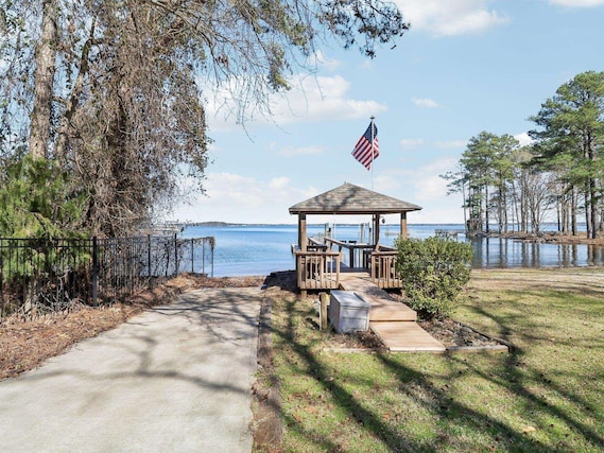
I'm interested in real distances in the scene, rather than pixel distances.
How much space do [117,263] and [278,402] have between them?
7081 mm

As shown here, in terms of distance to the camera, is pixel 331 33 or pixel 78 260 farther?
pixel 78 260

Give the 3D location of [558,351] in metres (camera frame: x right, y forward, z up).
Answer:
(3.71, 5.12, -1.81)

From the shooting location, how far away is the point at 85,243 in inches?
282

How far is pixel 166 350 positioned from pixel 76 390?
1447 millimetres

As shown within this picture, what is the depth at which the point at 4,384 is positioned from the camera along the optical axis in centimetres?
406

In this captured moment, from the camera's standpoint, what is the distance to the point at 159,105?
5590 millimetres

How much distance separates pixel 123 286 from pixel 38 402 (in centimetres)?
617

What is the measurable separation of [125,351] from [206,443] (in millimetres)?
2920

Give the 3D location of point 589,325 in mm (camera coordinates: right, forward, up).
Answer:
(5243, 6445, -1799)

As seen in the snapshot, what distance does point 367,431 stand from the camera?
3124mm

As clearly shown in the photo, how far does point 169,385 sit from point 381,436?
7.82 feet

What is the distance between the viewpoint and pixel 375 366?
4.67 m

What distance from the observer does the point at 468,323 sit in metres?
6.75

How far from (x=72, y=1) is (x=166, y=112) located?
2.18 meters

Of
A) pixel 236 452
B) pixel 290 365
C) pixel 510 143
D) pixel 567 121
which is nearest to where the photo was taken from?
pixel 236 452

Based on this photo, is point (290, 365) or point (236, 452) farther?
point (290, 365)

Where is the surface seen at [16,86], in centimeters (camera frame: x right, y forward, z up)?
(-500, 644, 246)

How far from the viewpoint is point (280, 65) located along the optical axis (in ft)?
16.2

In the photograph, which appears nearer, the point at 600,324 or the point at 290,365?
the point at 290,365

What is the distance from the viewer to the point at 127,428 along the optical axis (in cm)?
315

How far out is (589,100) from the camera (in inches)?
1275

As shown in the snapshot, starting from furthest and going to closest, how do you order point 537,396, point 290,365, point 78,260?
point 78,260
point 290,365
point 537,396
